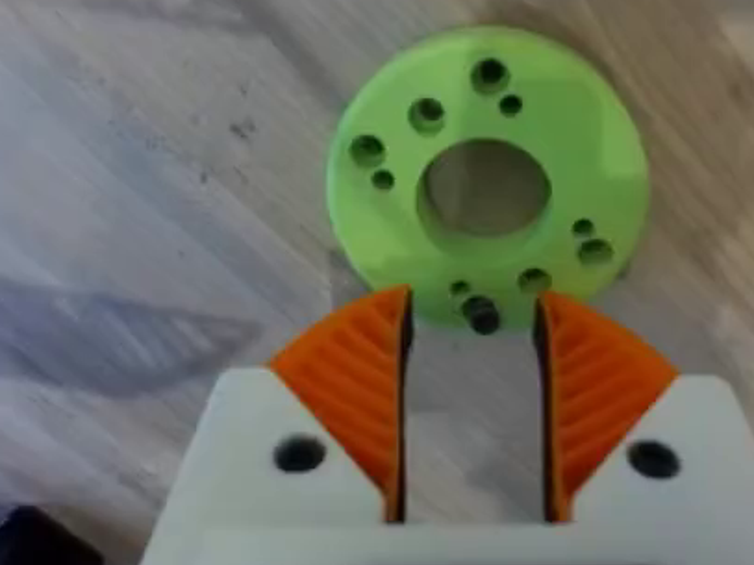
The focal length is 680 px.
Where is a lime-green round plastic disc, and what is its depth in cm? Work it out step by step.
Pixel: (515, 91)
Edge pixels: (341, 244), (626, 114)
Size in the image = √((626 - 341)² + (244 - 114)²) = 313 px
Actual size ≈ 9.0 cm
Distance from the camera = focal length × actual size / size in the image = 680 × 9.0 / 313 = 19.6 cm
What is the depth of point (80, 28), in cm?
19.3
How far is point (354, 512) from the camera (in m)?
0.127
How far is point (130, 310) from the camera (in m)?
0.238
